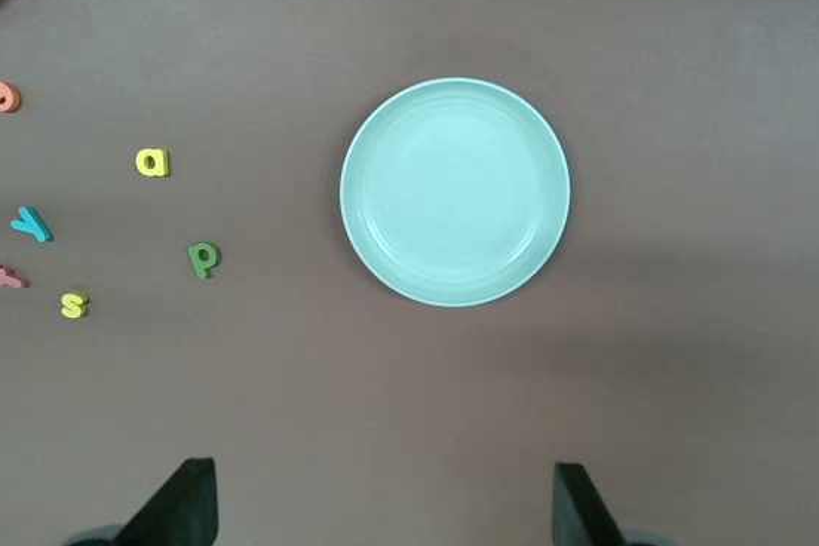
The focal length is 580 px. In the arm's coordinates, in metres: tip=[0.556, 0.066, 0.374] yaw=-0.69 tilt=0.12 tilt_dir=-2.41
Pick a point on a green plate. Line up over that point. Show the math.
Green plate: pixel (456, 190)
Going straight down, the gripper lands at: (419, 238)
Offset right in the picture ≈ 0.033 m
Offset up in the picture ≈ 0.043 m
Picture right, in the arm's axes = (cos(yaw), sin(yaw)) = (cos(-0.69), sin(-0.69)) = (0.771, -0.637)
Picture up, in the arm's axes = (-sin(yaw), cos(yaw)) = (0.637, 0.771)
Move = offset right × picture right + offset up × picture up = 0.033 × (0.771, -0.637) + 0.043 × (0.637, 0.771) = (0.053, 0.012) m
Target = tip + move = (0.556, 0.066) + (0.053, 0.012) = (0.609, 0.078) m
Distance to move = √(0.053² + 0.012²) = 0.054 m
Already lined up (within 0.02 m)? 0.054 ≥ 0.02, so no
